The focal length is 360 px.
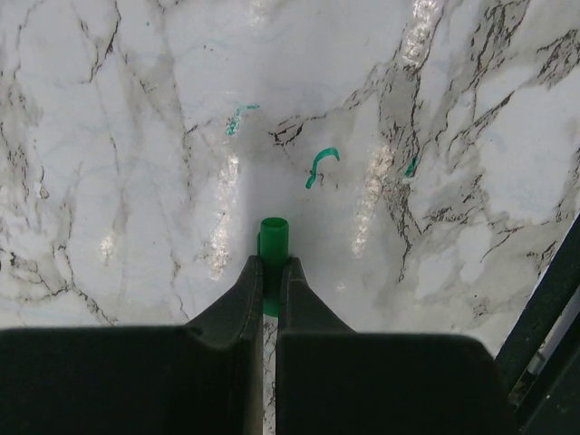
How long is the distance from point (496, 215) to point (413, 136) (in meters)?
0.049

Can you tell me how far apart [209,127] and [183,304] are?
0.265ft

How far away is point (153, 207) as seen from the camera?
145mm

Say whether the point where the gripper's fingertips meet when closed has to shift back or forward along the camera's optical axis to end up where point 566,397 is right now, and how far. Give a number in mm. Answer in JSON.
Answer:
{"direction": "forward", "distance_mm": 32}

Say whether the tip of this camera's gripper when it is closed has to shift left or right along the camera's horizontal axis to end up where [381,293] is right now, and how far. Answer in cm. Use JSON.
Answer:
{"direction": "right", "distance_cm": 4.6}

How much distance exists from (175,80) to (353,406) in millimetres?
127

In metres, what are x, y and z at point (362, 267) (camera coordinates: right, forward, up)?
(0.031, 0.154, -0.020)

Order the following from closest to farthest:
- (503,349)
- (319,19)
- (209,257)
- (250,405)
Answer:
1. (250,405)
2. (319,19)
3. (209,257)
4. (503,349)

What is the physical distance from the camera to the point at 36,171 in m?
0.140

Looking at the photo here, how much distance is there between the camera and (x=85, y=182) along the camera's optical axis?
0.463 ft

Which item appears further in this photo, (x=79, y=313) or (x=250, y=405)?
(x=79, y=313)

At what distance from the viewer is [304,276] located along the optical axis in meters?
0.115

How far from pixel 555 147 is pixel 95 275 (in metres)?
0.197

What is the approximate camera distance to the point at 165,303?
0.162 meters

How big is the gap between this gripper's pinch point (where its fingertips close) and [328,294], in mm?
28

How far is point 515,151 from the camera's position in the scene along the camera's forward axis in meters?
0.135

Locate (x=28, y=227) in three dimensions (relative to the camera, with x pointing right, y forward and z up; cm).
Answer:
(-11.2, 14.9, -0.3)

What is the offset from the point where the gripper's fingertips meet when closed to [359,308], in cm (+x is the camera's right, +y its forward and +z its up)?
(3.7, 1.2, -2.1)

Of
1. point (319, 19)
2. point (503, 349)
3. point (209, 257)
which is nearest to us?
point (319, 19)

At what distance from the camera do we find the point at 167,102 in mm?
130

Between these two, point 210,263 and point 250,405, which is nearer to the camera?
point 250,405

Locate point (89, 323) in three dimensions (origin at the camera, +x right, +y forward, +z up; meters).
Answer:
(-0.096, 0.167, -0.048)

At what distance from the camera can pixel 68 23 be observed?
12.0 cm

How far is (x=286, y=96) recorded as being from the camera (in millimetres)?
128

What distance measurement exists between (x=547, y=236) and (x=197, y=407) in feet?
0.519

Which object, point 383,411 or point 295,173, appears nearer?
point 383,411

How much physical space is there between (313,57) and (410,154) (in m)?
0.051
